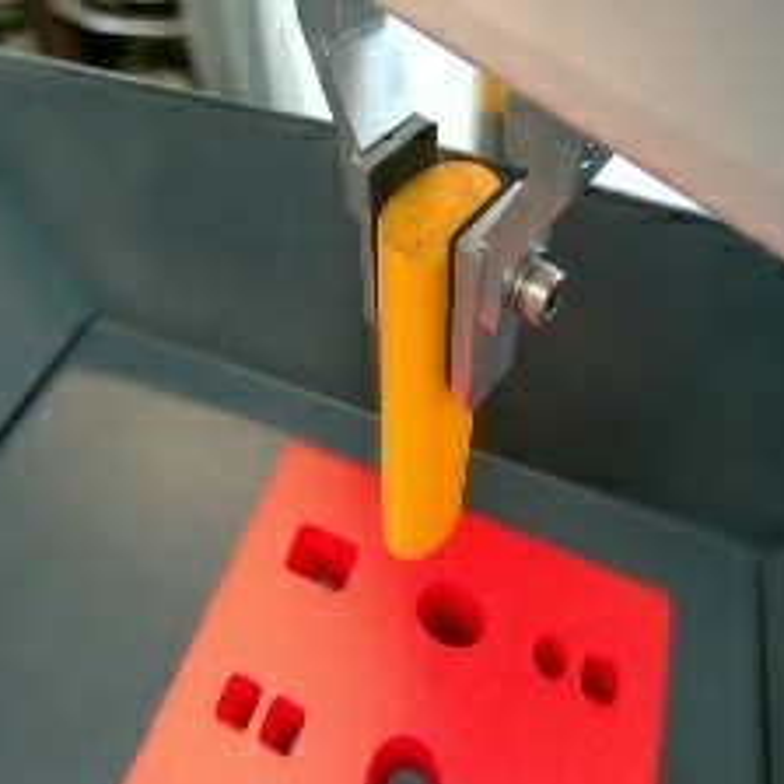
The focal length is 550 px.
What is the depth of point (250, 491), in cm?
38.4
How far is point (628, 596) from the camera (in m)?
0.293
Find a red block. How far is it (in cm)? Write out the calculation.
Location: (519, 680)
Endpoints: (180, 672), (663, 672)
Size in pixels = 663 - 180 = 483 px
True size ≈ 24.4 cm
Depth = focal length · true size / size in pixels = 550 · 24.4 / 483 = 27.8 cm
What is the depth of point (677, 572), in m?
0.353
